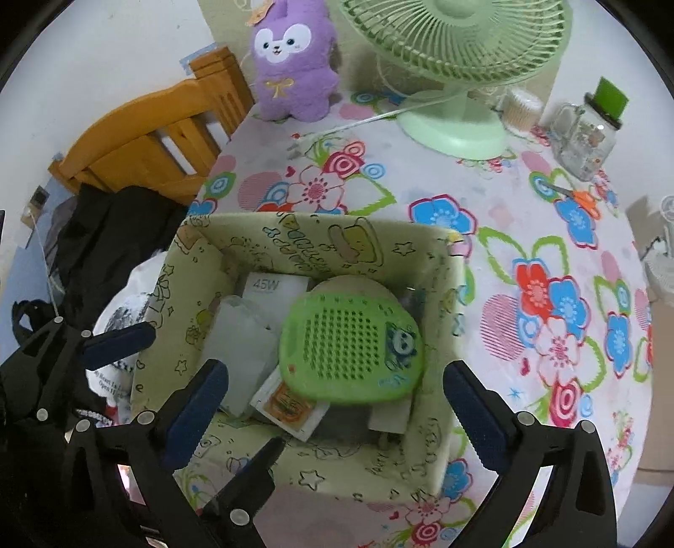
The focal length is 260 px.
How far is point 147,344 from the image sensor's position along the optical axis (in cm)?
13.1

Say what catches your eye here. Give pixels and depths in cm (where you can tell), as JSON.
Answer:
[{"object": "green panda speaker", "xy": [352, 348], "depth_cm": 15.6}, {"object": "green lid", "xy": [611, 99]}, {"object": "picture card", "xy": [291, 405], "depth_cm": 14.9}, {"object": "wooden chair", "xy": [148, 148], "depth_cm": 47.3}, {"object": "green desk fan", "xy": [455, 51]}, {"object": "yellow-green fabric basket", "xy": [337, 240], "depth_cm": 16.2}]

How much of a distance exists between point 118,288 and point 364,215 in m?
0.651

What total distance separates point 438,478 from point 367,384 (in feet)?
0.230

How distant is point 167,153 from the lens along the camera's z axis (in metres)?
0.521

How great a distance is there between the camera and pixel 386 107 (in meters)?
0.333

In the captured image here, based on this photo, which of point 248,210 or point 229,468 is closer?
point 229,468

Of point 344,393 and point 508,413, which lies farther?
point 344,393

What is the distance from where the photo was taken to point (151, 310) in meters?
0.145

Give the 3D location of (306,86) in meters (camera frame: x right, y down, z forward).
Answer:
(-0.040, -0.284, 0.282)

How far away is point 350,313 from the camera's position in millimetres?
166

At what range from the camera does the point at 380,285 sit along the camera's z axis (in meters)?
0.190

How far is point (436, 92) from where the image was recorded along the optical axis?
0.293 m

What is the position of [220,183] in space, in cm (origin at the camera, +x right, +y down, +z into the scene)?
(-15.8, -14.6, 31.5)

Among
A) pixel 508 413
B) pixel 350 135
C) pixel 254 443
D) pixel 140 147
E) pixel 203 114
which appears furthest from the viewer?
pixel 140 147

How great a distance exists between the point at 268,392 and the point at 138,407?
9.6cm

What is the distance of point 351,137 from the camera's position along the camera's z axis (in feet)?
1.022

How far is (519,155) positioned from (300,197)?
0.325 meters
